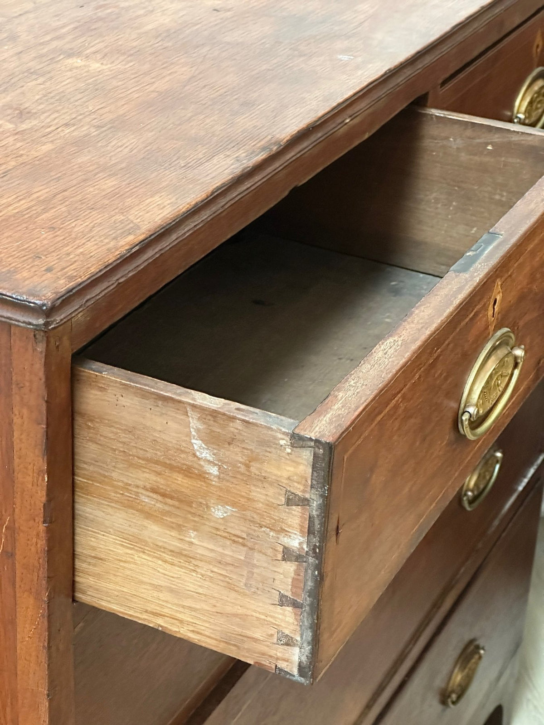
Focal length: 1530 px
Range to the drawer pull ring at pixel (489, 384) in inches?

39.4

